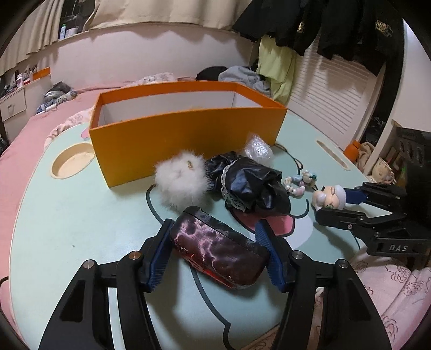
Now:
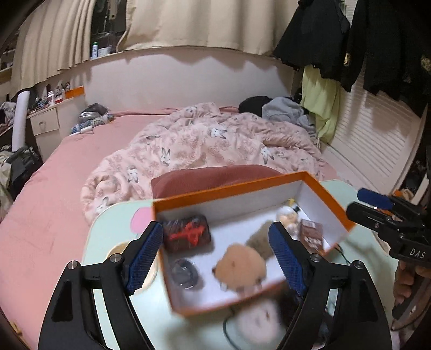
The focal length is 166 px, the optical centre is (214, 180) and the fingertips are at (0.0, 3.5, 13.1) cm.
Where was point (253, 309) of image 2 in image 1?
[173, 159]
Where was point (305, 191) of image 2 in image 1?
[238, 100]
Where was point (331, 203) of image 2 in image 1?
[260, 100]
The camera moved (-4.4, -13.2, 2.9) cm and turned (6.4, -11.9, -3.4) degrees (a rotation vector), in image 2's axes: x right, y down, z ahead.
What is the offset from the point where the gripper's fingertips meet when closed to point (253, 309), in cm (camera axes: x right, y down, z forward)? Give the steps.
In image 1: (173, 159)
Lens distortion: too large to triangulate
Depth ≈ 12.4 cm
Right of the camera ≈ 3.8 cm
Down from the camera ≈ 12.7 cm
Offset = (right, down, depth) − fingertips = (3.8, 12.7, 12.4) − (0.0, 3.5, 13.1) = (3.8, 9.2, -0.7) cm
Between the fingers? no
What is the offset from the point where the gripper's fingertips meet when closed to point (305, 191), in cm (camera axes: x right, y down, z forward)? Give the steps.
In image 1: (238, 100)
Lens distortion: too large to triangulate
Depth ≈ 25.2 cm
Right of the camera ≈ 15.5 cm
Down from the camera ≈ 1.9 cm
Offset = (right, down, depth) − fingertips = (15.5, 1.9, 25.2) − (0.0, 3.5, 13.1) = (15.5, -1.6, 12.1) cm
Between the fingers? no
